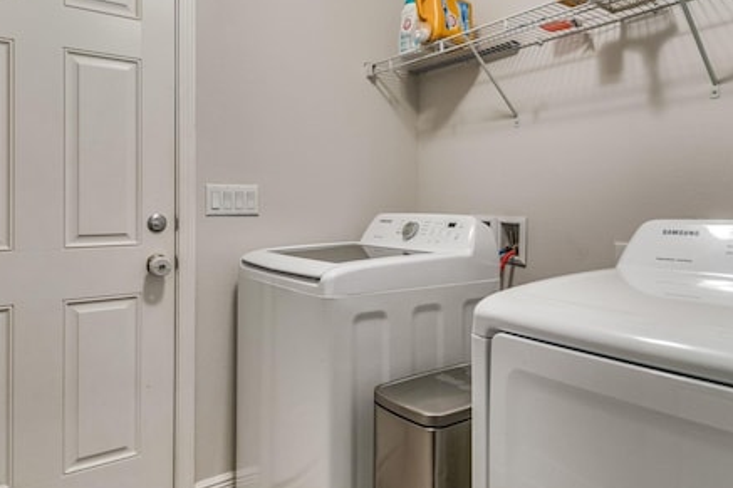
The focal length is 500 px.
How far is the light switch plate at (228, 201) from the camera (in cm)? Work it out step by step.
Edges: (204, 199), (259, 200)
Physical span ≈ 19.6 cm
Span in pixels = √((259 - 204)² + (200 - 199)²) = 55 px
Depth = focal length · physical span / span in pixels = 500 · 19.6 / 55 = 178.2 cm
